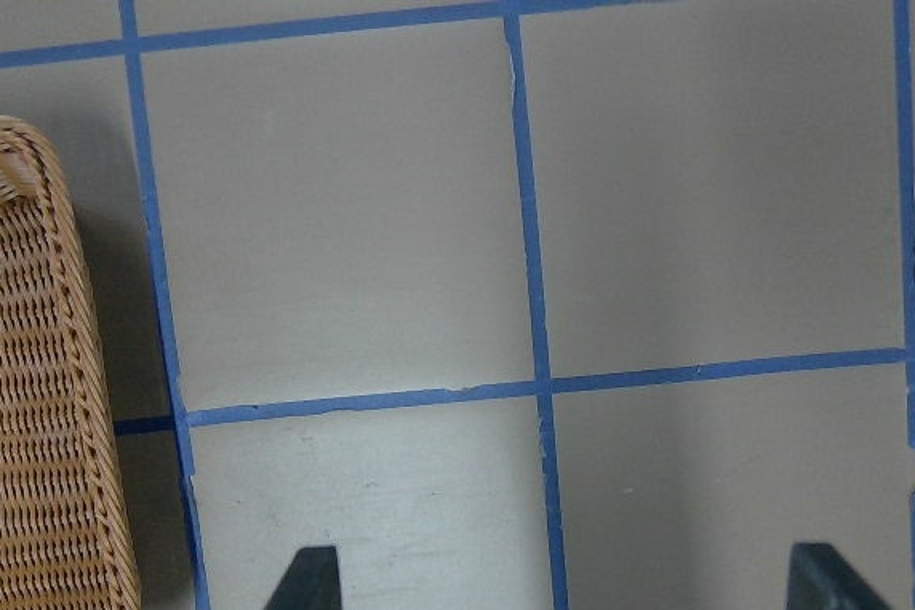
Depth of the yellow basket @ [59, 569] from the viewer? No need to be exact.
47 centimeters
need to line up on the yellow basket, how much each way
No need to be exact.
30 centimeters left; 14 centimeters down
